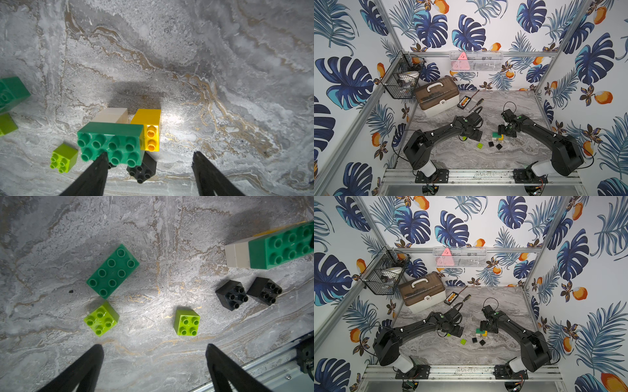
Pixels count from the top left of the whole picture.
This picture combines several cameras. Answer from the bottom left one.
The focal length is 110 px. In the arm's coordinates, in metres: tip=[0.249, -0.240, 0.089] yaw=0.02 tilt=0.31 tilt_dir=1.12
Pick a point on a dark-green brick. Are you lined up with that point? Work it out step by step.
Dark-green brick: at (112, 271)
Spot straight below the gripper: (147, 313)
Error right in the picture ≈ -0.044 m
Error up in the picture ≈ 0.063 m
Picture right, in the arm's axes = (cos(yaw), sin(yaw)) = (cos(0.02), sin(0.02)) = (1.000, 0.020)
Picture up, in the arm's axes = (-sin(yaw), cos(yaw)) = (-0.020, 1.000)
Move = error right · picture right + error up · picture up = -0.044 · (1.000, 0.020) + 0.063 · (-0.020, 1.000) = (-0.045, 0.062) m
Goal = tip + move = (0.249, -0.240) + (-0.045, 0.062) = (0.204, -0.178) m
Distance to move = √((-0.045)² + 0.062²) = 0.077 m
Lined up (within 0.02 m)? 0.077 ≥ 0.02, so no
